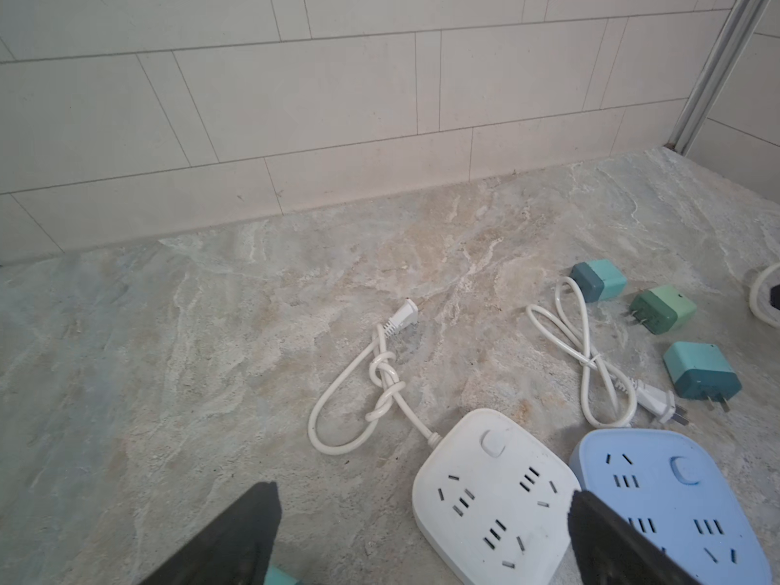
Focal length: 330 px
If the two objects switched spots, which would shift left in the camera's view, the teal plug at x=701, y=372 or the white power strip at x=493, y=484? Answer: The teal plug.
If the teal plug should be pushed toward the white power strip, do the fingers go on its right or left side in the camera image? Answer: Right.
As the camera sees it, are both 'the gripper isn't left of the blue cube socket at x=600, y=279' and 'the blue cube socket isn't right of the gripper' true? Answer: No.
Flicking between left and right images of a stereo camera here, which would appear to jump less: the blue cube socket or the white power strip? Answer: The blue cube socket.
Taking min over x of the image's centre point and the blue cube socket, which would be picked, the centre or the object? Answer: The centre.
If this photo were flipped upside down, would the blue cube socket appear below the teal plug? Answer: Yes.
